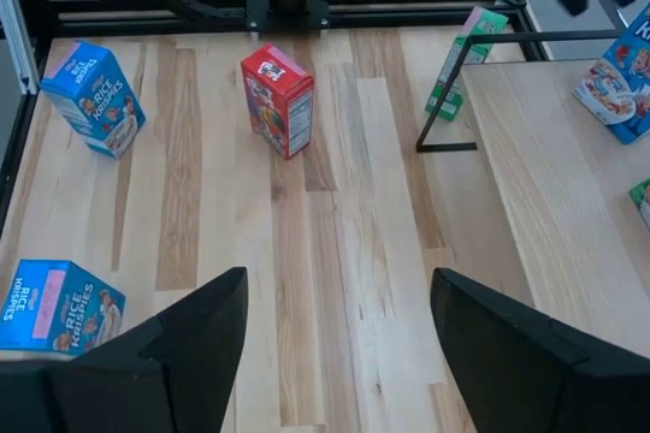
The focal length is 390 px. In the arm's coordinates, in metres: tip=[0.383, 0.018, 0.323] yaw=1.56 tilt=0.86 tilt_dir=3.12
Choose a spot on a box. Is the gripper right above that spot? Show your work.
Box: at (86, 85)
Where the gripper would land: (312, 390)
Gap right in the image ≈ -0.241 m
Gap up in the image ≈ 0.284 m
Image right, in the arm's axes = (cos(yaw), sin(yaw)) = (cos(1.56), sin(1.56)) = (0.011, 1.000)
Image up, in the arm's axes = (-sin(yaw), cos(yaw)) = (-1.000, 0.011)
Move = gap right * image right + gap up * image up = -0.241 * (0.011, 1.000) + 0.284 * (-1.000, 0.011) = (-0.287, -0.238) m
Goal = tip + move = (0.383, 0.018) + (-0.287, -0.238) = (0.096, -0.220) m
Distance to move = sqrt((-0.287)^2 + (-0.238)^2) = 0.373 m
Lined up (within 0.02 m)? 0.373 >= 0.02, so no
